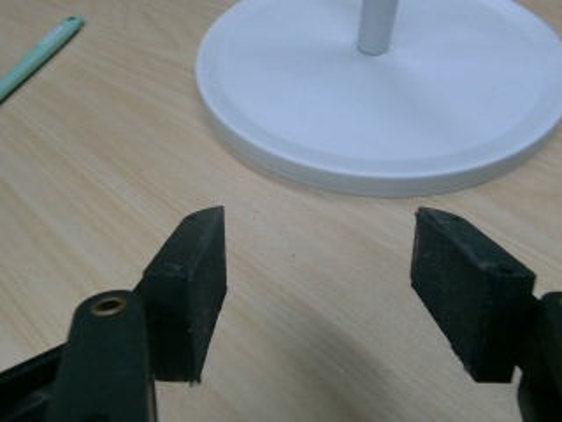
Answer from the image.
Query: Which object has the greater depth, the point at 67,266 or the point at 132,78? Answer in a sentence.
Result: The point at 132,78 is farther.
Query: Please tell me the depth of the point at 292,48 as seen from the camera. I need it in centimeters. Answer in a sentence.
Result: I'd say 22.7 centimetres.
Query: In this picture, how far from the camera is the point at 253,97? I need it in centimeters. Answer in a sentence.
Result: The camera is 20.2 centimetres from the point at 253,97.
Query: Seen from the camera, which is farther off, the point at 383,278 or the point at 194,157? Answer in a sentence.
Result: The point at 194,157 is further away.
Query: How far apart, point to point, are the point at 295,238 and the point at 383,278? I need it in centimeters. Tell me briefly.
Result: Somewhere around 3.9 centimetres.
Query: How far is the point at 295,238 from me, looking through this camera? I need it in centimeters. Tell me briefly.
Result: 16.0 centimetres, roughly.
